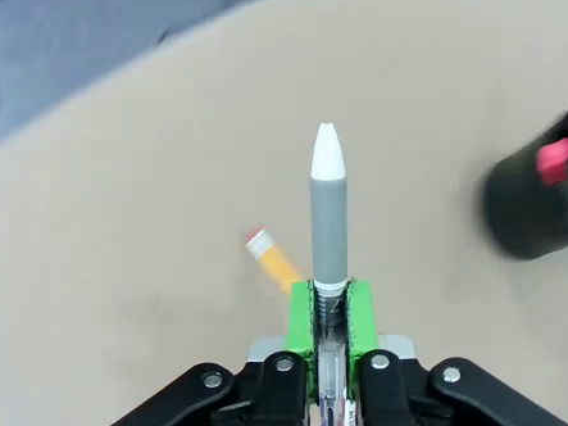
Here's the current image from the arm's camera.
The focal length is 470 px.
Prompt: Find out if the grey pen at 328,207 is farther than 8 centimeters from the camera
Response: Yes.

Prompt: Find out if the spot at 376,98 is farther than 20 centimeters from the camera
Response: Yes.

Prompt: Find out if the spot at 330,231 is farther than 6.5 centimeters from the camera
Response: Yes.

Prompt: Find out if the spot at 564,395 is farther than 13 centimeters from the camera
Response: Yes.

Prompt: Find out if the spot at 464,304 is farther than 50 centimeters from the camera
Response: No.

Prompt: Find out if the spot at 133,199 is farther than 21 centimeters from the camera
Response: Yes.

